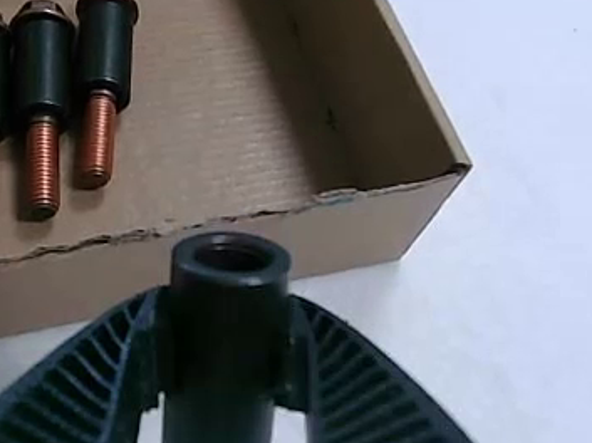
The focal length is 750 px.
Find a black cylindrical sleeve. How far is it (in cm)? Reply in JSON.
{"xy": [230, 291], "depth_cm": 12.0}
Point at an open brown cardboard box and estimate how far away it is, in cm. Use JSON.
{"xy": [121, 254], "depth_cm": 17.6}
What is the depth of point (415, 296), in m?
0.227
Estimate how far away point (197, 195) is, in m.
0.233
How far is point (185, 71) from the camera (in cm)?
25.9
